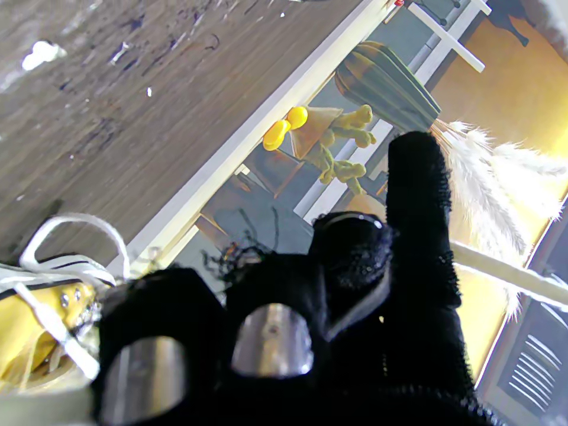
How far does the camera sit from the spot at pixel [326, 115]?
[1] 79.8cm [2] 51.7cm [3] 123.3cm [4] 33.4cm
2
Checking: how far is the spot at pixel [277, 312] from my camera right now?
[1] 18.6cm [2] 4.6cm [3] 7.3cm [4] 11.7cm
3
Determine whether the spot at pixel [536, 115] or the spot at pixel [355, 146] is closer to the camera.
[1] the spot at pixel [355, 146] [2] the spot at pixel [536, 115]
1
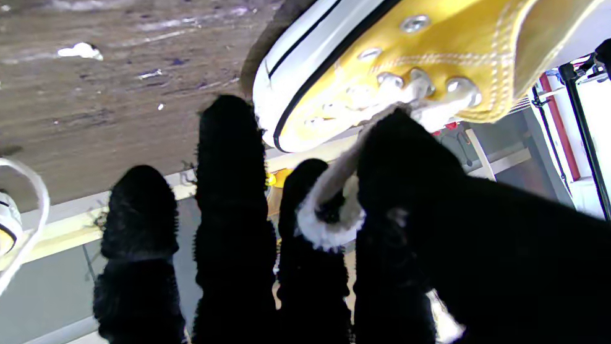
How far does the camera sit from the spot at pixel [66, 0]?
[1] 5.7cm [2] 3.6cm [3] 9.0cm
3
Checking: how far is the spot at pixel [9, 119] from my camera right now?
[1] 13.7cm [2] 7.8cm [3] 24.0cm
1
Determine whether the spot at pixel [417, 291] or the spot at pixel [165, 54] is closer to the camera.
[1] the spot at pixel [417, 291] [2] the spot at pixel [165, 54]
1
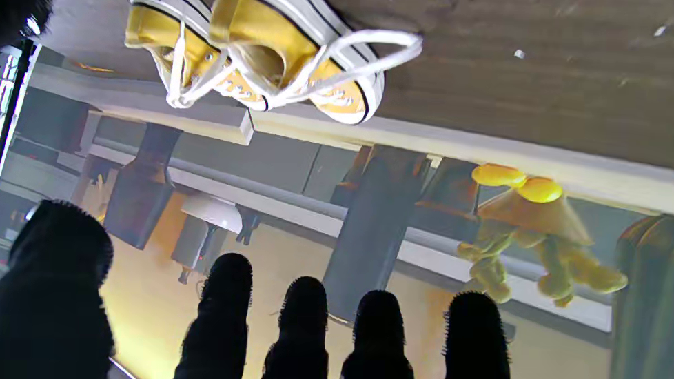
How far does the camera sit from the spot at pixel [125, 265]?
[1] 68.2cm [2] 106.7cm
1
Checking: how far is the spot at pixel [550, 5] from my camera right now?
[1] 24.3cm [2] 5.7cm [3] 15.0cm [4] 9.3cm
1
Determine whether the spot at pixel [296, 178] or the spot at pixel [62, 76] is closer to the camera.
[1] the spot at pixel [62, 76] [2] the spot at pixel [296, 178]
2
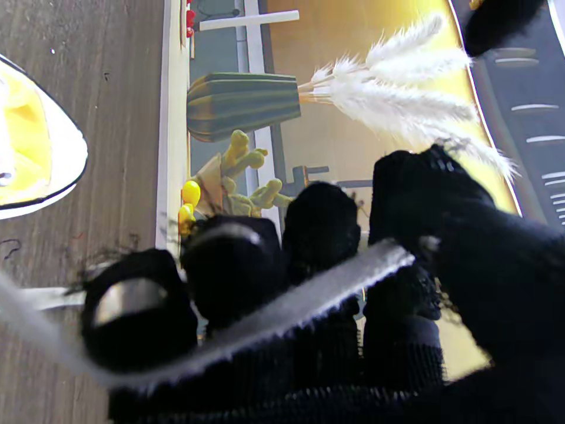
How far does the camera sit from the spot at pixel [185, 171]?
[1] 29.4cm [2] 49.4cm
2
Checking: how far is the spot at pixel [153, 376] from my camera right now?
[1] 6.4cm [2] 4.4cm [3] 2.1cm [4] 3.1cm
1
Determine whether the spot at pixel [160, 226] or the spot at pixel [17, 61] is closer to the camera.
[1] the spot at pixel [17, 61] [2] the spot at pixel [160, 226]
1
